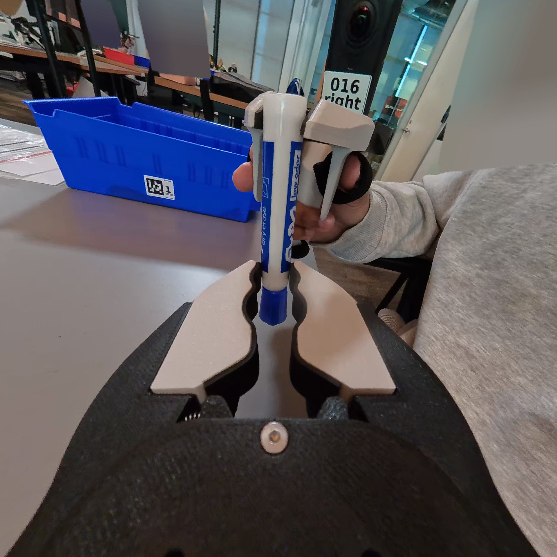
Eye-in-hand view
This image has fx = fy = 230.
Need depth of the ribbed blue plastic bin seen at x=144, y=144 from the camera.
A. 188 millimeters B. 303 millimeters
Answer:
B
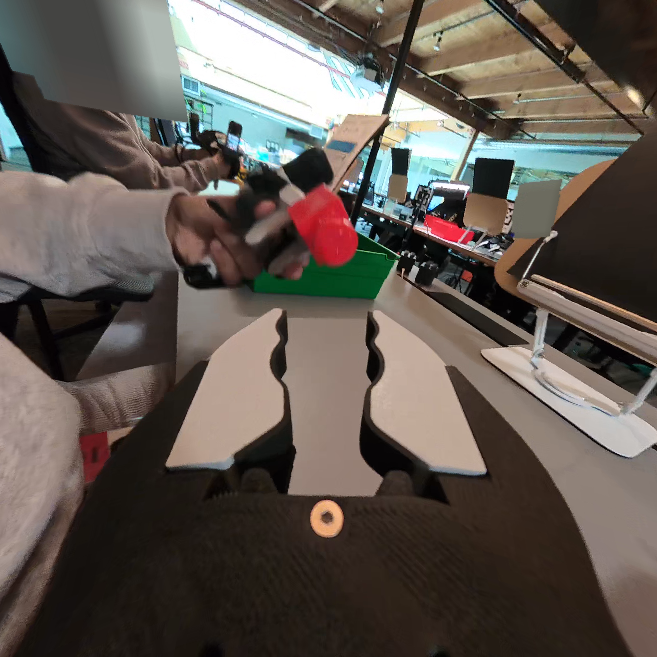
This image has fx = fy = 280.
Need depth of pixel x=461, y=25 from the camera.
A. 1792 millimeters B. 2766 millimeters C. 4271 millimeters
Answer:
C
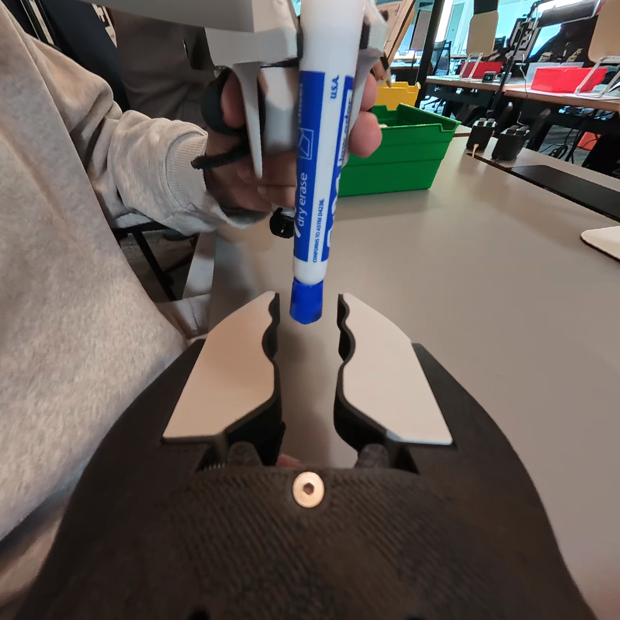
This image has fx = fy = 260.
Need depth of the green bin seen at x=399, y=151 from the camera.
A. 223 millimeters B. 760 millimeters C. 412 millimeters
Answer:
C
